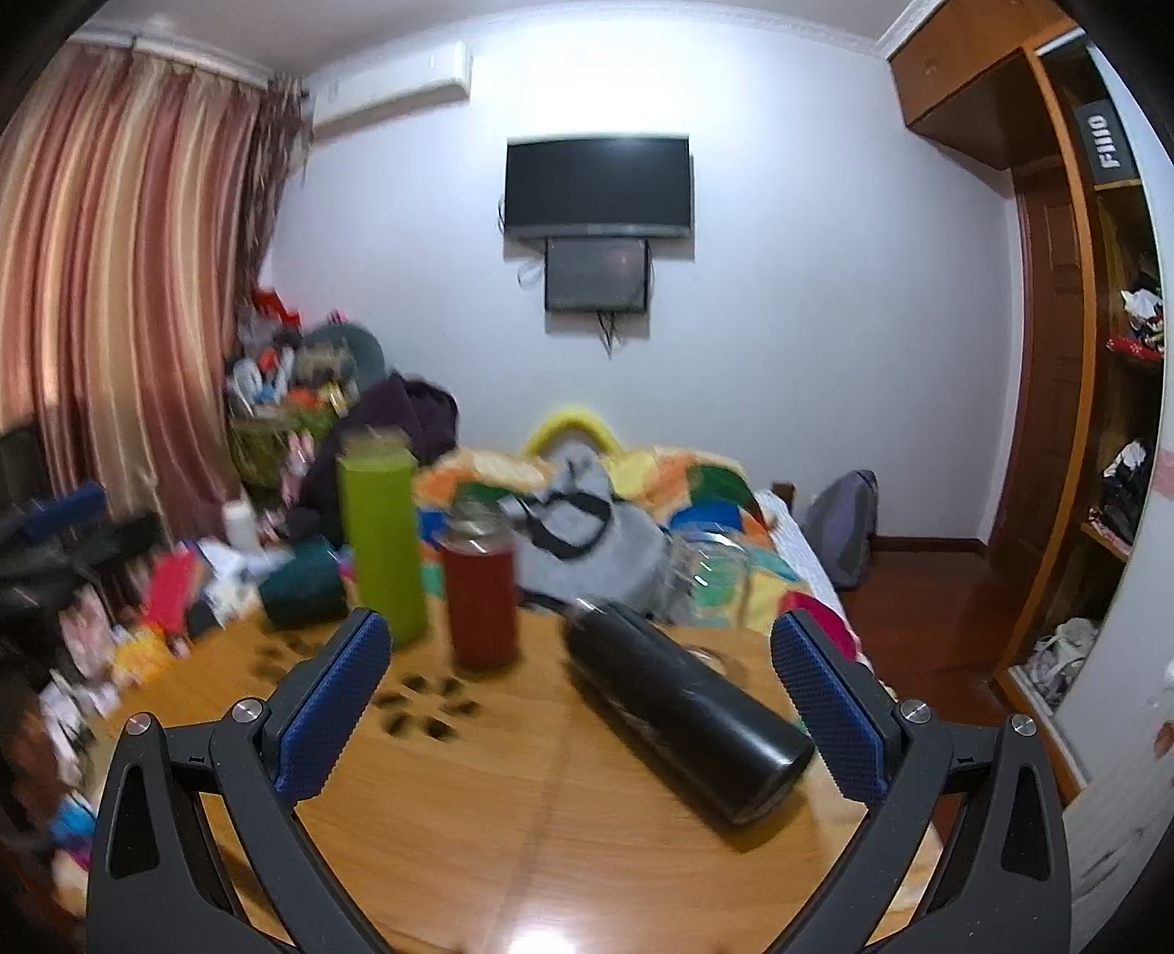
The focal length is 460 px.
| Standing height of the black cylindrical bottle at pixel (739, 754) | 6.3 cm |
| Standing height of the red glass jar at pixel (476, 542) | 12.5 cm |
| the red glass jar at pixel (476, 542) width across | 5.1 cm |
